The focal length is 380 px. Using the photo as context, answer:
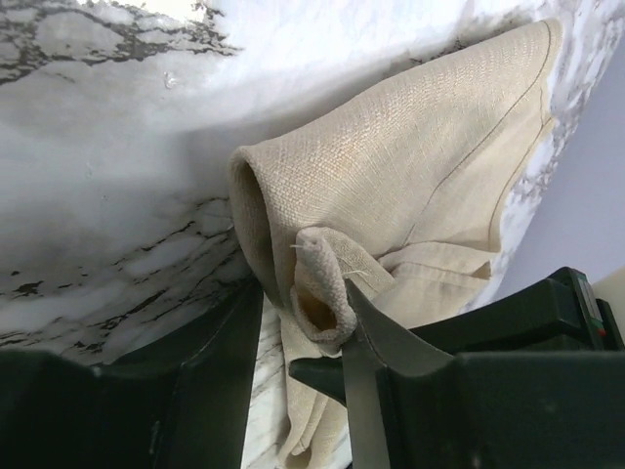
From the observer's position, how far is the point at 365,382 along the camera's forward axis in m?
0.07

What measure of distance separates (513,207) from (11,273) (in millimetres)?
458

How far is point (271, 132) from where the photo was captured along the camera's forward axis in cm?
12.4

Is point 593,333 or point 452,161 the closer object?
point 593,333

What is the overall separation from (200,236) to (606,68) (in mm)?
591

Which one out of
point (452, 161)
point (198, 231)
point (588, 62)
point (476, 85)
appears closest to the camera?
point (198, 231)

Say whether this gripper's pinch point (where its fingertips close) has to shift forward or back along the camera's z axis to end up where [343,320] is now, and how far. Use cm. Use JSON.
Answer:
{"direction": "back", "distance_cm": 4.0}

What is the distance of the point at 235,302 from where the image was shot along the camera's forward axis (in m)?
0.12

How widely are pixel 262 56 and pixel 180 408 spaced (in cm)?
9.2

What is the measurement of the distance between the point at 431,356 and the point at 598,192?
23.09 inches

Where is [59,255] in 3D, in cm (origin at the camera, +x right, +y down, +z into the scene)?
(-6.2, 0.4, 9.2)

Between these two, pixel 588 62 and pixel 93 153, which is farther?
pixel 588 62

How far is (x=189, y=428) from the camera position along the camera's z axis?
0.218ft

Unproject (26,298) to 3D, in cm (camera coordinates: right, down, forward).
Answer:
(-6.9, 1.4, 9.1)

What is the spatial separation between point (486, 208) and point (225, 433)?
11.65 inches

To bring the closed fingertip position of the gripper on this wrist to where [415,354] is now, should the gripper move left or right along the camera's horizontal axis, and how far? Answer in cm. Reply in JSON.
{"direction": "right", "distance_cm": 2.6}

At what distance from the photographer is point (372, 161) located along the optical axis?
5.62 inches

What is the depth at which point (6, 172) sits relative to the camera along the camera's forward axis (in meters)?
0.08

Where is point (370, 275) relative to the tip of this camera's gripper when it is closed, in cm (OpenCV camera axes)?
(3.1, -0.3, 2.0)

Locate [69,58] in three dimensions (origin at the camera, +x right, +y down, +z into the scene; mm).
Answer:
(-49, -36, 76)

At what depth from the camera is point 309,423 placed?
0.732ft

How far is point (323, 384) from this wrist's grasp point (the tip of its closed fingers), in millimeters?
62

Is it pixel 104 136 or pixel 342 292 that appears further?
pixel 342 292

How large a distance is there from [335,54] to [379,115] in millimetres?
25

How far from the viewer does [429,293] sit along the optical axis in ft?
0.93

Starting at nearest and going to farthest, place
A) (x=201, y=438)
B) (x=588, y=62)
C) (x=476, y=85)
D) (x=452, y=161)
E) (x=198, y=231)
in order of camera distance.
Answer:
(x=201, y=438), (x=198, y=231), (x=476, y=85), (x=452, y=161), (x=588, y=62)

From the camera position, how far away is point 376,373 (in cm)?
6.1
